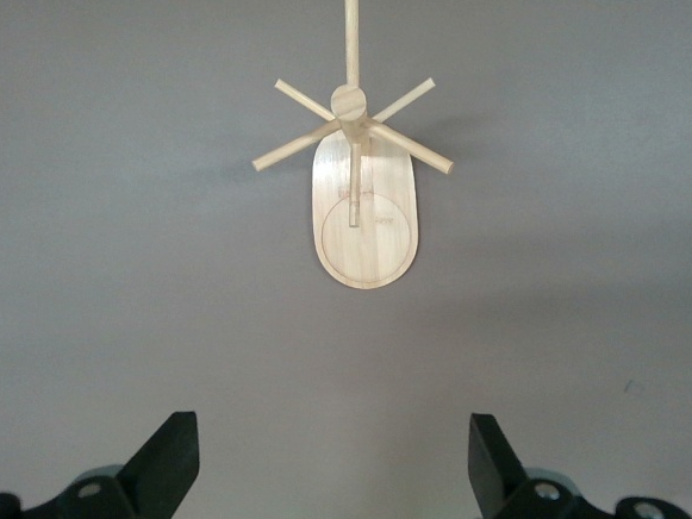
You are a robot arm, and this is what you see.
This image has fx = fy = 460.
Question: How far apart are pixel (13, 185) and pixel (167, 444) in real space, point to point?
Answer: approx. 66.7 cm

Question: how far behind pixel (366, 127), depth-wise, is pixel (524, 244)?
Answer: approx. 26.0 cm

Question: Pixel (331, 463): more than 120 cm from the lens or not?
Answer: no

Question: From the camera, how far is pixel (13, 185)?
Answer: approx. 64.0 cm

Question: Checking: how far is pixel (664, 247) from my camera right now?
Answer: approx. 60.1 cm

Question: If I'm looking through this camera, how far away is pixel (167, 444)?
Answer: approx. 12.9 cm

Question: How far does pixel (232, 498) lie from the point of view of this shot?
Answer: approx. 68.9 cm

